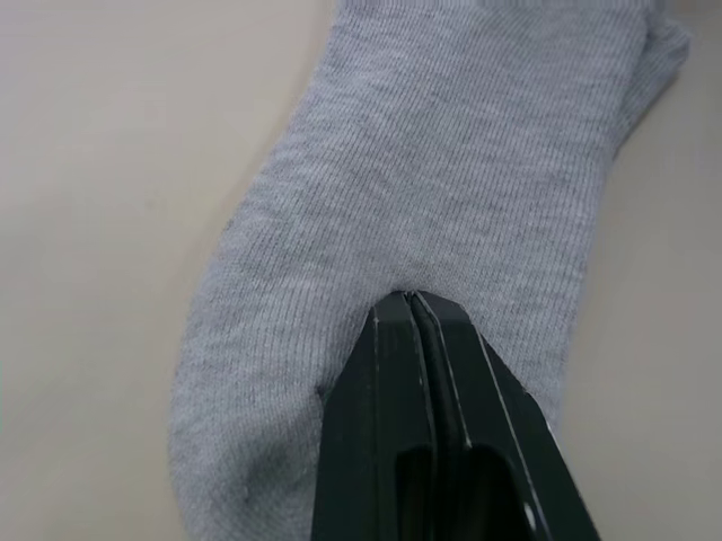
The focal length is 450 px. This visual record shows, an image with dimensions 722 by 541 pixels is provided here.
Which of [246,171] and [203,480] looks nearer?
[203,480]

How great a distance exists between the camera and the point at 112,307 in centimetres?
9.6

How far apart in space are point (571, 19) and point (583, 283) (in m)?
0.065

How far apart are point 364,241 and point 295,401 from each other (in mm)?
34

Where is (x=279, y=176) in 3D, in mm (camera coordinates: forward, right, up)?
(95, -17, 20)

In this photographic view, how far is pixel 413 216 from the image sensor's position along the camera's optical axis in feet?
0.311

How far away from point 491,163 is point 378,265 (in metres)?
0.035

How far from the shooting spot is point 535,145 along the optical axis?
9.9 cm

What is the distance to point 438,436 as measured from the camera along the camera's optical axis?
61 millimetres

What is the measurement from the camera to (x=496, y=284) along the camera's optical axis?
93 millimetres

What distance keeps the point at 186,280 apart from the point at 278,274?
23 mm

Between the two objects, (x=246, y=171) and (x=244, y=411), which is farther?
(x=246, y=171)

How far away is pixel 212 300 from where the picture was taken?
0.281 feet

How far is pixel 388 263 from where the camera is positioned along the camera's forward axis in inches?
3.58

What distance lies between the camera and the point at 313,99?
10.2 centimetres

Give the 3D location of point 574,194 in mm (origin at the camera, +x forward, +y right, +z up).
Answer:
(96, 46, 17)

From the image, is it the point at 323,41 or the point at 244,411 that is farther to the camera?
the point at 323,41

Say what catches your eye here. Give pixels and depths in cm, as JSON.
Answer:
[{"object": "knit", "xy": [430, 169], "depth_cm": 9.8}]
